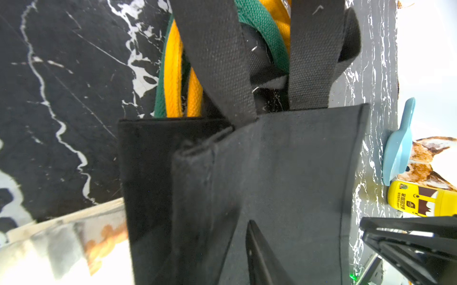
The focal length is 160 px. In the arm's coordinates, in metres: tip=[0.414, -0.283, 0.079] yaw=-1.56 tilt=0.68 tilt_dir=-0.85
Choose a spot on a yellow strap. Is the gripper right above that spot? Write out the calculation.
Yellow strap: pixel (175, 72)
Where the gripper would land: (188, 193)
Error right in the image: about -0.019 m
Error up in the image: about 0.092 m
Image right, in the arm's axes = (cos(yaw), sin(yaw)) = (cos(-1.56), sin(-1.56)) = (0.011, -1.000)
Image up, in the arm's axes = (-sin(yaw), cos(yaw)) = (1.000, 0.011)
Move = error right * image right + error up * image up = -0.019 * (0.011, -1.000) + 0.092 * (1.000, 0.011) = (0.092, 0.020) m
Target = tip + move = (0.414, -0.283) + (0.092, 0.020) = (0.506, -0.263) m
Distance to move = sqrt(0.092^2 + 0.020^2) = 0.094 m
Lined up (within 0.02 m)? 0.094 >= 0.02, so no
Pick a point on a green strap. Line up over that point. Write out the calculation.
Green strap: pixel (159, 107)
Where the gripper would land: (188, 193)
Error right in the image: about -0.026 m
Error up in the image: about 0.071 m
Image right, in the arm's axes = (cos(yaw), sin(yaw)) = (cos(-1.56), sin(-1.56)) = (0.011, -1.000)
Image up, in the arm's axes = (-sin(yaw), cos(yaw)) = (1.000, 0.011)
Move = error right * image right + error up * image up = -0.026 * (0.011, -1.000) + 0.071 * (1.000, 0.011) = (0.071, 0.027) m
Target = tip + move = (0.414, -0.283) + (0.071, 0.027) = (0.485, -0.256) m
Distance to move = sqrt(0.071^2 + 0.027^2) = 0.076 m
Lined up before moving (within 0.02 m)? 0.076 >= 0.02, so no
